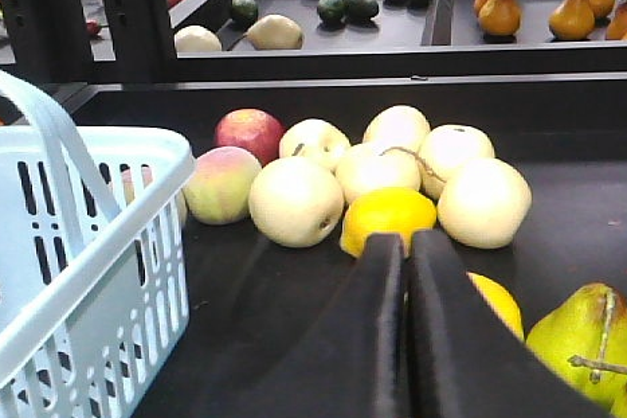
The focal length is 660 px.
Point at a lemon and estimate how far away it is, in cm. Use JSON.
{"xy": [388, 217], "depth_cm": 57.0}
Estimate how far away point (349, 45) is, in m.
1.195
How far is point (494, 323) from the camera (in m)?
0.087
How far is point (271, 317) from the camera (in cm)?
53.6
